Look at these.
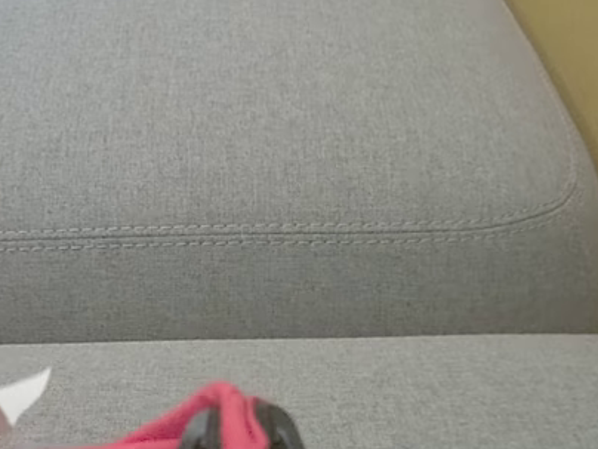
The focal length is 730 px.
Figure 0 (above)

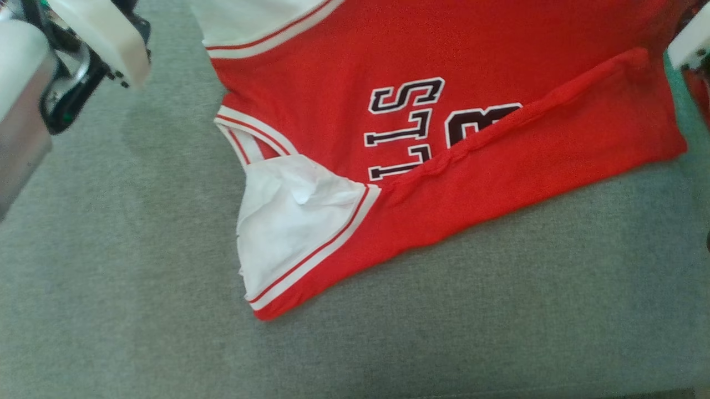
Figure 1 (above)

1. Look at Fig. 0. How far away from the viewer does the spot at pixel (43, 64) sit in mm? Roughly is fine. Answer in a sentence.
The spot at pixel (43, 64) has a depth from the camera of 430 millimetres.
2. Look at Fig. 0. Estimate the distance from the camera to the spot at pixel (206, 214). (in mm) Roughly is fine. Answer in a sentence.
The spot at pixel (206, 214) appears at a camera distance of 362 millimetres.
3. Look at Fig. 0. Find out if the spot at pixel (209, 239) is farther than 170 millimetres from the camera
yes
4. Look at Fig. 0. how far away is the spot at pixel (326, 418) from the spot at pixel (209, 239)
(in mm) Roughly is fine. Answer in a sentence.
The 3D distance between the spot at pixel (209, 239) and the spot at pixel (326, 418) comes to 150 millimetres.
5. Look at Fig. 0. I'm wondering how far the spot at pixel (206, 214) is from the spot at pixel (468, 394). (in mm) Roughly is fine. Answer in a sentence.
The Euclidean distance from the spot at pixel (468, 394) to the spot at pixel (206, 214) measures 167 millimetres.
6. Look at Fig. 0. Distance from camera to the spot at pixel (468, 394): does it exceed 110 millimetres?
yes
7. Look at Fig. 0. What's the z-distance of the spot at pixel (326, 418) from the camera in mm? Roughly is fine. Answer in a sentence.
The distance from the camera to the spot at pixel (326, 418) comes out to 230 millimetres.
